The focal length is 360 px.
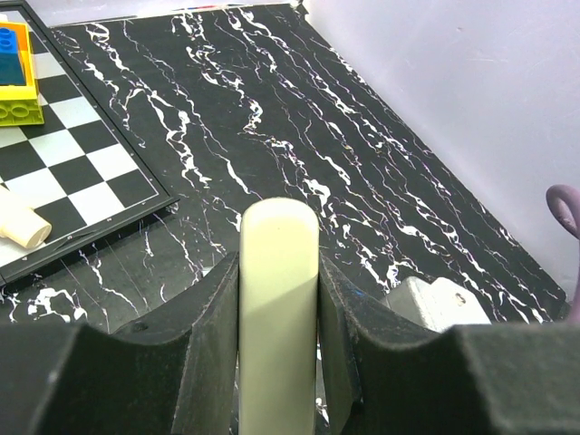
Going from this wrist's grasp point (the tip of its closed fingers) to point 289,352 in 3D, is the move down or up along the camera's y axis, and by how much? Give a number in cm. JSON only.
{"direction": "down", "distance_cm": 2.7}

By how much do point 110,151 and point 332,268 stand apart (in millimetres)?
314

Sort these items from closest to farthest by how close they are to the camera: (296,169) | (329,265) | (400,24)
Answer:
(329,265) → (296,169) → (400,24)

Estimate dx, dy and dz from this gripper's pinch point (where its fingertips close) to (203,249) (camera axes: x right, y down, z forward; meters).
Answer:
(-0.080, 0.012, 0.215)

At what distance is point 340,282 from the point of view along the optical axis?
11.0 cm

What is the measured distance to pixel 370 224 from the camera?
468mm

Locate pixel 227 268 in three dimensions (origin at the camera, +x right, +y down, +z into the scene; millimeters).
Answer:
(-19, 17, 123)

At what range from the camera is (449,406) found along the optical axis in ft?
0.131

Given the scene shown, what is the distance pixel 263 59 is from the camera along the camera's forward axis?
560mm

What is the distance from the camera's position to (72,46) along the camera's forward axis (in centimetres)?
43.3

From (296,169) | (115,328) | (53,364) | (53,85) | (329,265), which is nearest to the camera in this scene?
(53,364)

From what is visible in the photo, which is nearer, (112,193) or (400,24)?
(112,193)

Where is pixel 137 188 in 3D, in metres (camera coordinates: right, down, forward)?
(-0.144, -0.032, 0.349)

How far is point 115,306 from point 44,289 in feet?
0.190

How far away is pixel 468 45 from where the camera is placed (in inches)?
21.01

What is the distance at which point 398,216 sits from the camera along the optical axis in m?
0.496

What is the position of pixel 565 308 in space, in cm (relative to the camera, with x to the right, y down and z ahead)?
(42.6, 13.3, 53.1)

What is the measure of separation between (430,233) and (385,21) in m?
0.384

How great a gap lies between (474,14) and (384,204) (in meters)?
0.312

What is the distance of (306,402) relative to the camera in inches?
4.83

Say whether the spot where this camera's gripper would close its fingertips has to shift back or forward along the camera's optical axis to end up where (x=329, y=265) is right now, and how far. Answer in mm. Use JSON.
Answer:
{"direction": "back", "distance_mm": 21}

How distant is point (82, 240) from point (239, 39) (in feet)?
1.363

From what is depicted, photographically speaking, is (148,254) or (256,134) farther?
(256,134)

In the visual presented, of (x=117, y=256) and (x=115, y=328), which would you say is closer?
(x=115, y=328)

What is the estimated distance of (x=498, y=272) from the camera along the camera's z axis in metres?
0.515

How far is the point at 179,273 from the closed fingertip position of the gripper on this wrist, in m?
0.220

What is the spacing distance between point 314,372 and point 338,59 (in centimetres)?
62.9
